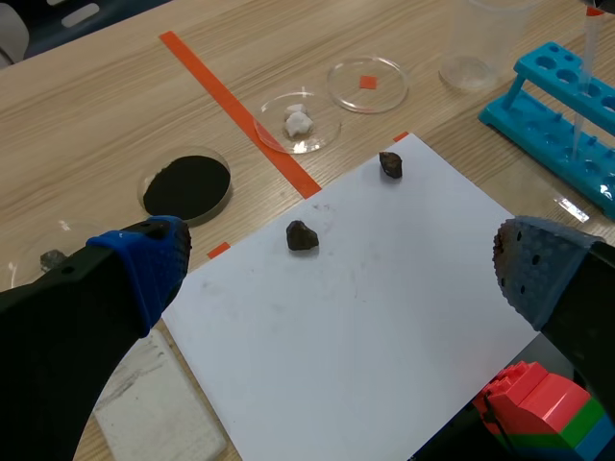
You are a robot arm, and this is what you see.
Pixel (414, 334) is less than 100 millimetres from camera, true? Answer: no
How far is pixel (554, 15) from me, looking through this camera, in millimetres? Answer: approx. 490 millimetres
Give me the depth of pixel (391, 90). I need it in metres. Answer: approx. 0.424 metres
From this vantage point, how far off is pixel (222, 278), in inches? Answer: approx. 12.4 inches
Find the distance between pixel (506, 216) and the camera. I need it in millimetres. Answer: approx. 340 millimetres
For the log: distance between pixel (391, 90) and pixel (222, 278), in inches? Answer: approx. 11.0 inches
